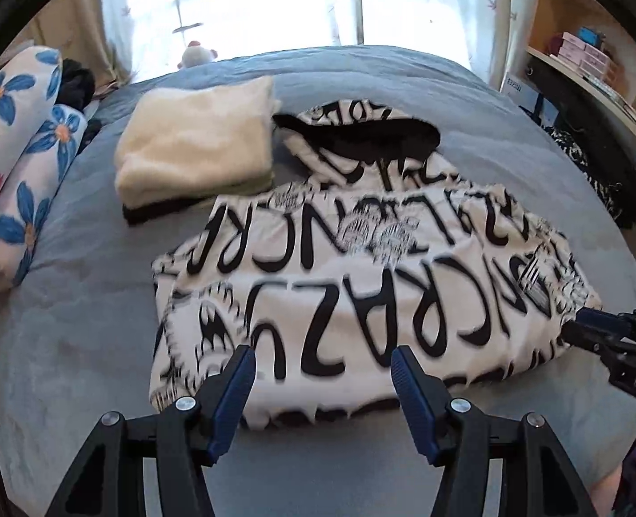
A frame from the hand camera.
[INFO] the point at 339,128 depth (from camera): 42.1 centimeters
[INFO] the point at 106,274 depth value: 32.6 centimeters
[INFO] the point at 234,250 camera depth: 31.8 centimeters
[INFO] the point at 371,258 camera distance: 29.7 centimeters
